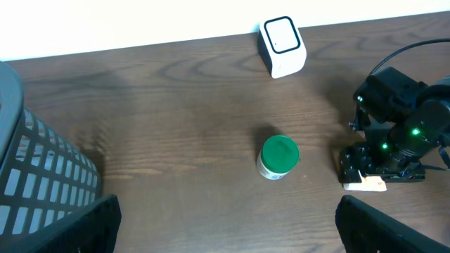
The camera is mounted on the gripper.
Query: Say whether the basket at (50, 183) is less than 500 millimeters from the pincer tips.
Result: yes
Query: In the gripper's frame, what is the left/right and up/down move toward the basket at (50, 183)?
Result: left: 224 millimeters, then down: 120 millimeters
